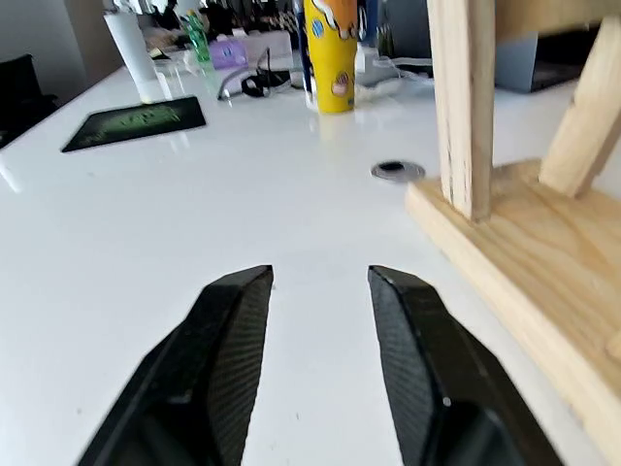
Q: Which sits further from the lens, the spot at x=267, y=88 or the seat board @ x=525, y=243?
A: The spot at x=267, y=88
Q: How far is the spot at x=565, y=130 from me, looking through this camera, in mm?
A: About 223 mm
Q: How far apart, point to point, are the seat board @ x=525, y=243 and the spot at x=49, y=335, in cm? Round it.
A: About 32 cm
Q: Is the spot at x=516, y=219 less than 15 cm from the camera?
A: No
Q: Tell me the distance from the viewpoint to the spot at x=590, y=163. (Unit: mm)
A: About 213 mm
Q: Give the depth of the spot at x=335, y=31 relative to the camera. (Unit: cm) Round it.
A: About 45 cm
